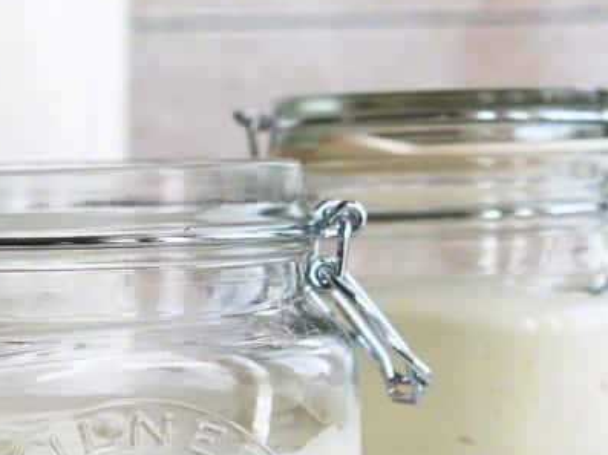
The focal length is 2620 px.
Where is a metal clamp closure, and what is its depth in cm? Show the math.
Position in the image: (360, 304)
Edges: (316, 207), (411, 402)
Span in pixels = √((411 - 316)² + (402 - 207)²) = 217 px
True span ≈ 4.5 cm
Depth = focal length × true span / span in pixels = 2620 × 4.5 / 217 = 54.3 cm
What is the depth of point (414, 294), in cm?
58.5
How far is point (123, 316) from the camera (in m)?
0.518
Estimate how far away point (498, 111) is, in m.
0.595
